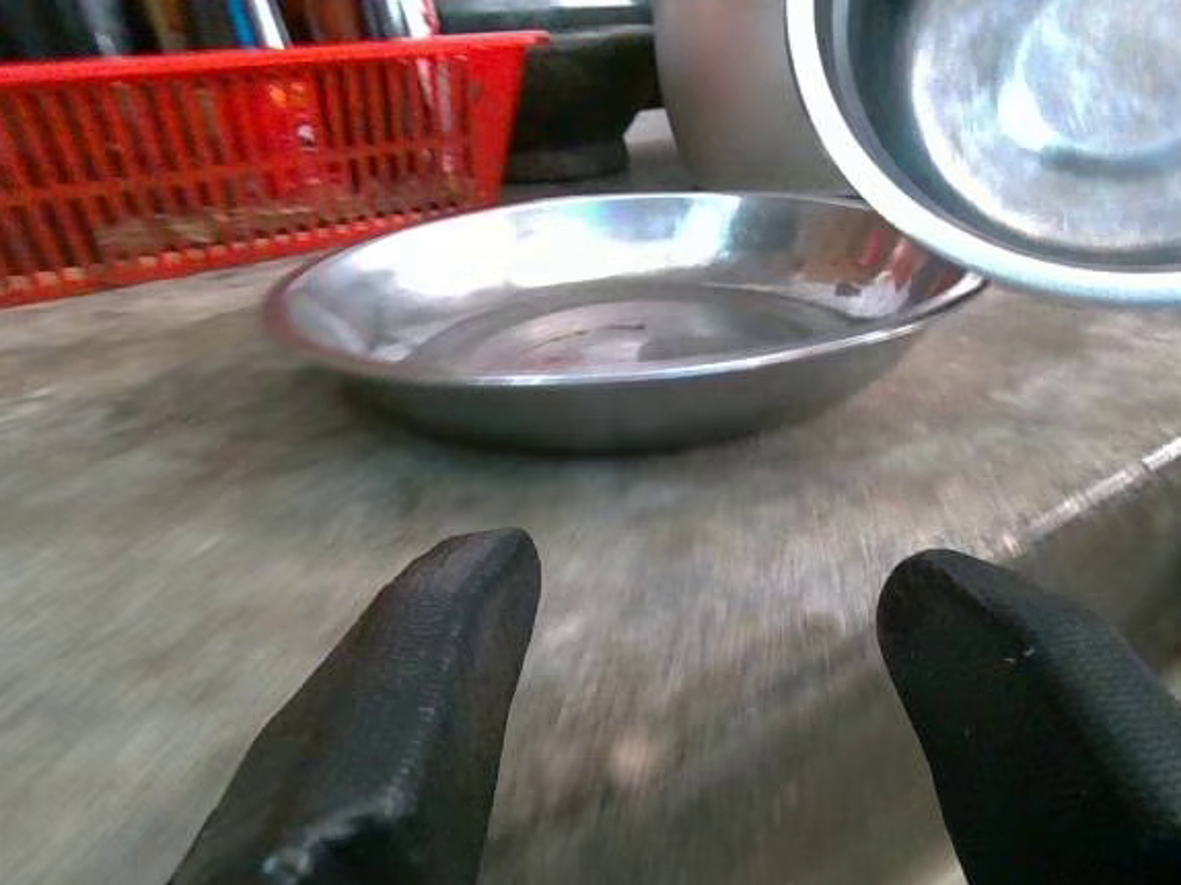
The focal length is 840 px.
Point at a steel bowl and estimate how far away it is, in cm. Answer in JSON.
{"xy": [595, 324], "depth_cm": 26.1}
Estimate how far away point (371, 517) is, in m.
0.168
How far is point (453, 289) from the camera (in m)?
0.268
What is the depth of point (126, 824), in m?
0.104
